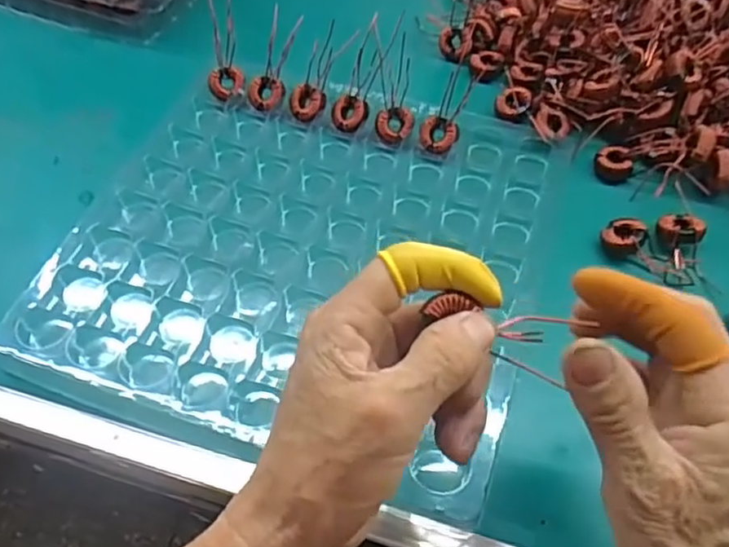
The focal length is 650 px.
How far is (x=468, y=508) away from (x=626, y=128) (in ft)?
0.99

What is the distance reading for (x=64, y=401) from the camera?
0.36 m

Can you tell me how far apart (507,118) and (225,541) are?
1.234 ft

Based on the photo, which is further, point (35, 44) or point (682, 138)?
point (35, 44)

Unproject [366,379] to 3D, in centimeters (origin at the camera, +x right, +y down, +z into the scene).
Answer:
(0.1, 3.7, 23.0)

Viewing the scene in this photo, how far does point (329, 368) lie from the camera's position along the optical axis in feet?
0.76

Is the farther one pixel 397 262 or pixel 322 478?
pixel 397 262

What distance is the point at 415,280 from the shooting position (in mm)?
252

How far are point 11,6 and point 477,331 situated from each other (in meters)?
0.56

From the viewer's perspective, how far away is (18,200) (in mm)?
450

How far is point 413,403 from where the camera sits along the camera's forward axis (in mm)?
222

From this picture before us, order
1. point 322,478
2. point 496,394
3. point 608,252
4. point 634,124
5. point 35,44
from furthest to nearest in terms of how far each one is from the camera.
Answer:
1. point 35,44
2. point 634,124
3. point 608,252
4. point 496,394
5. point 322,478

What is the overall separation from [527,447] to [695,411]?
0.16 m

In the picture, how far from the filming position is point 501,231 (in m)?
0.44

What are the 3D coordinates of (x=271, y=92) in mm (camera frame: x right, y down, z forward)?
(-70, -136, 497)

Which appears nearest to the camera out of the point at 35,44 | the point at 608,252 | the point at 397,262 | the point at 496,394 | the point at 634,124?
the point at 397,262

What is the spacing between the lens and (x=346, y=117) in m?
0.48

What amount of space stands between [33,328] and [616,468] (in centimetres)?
32.2

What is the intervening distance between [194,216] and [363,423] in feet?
0.84

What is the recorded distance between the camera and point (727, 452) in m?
0.23

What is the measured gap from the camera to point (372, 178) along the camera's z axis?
17.98 inches

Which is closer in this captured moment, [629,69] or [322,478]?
[322,478]

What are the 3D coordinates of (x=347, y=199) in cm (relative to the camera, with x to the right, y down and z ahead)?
(-1.2, -5.0, 44.6)
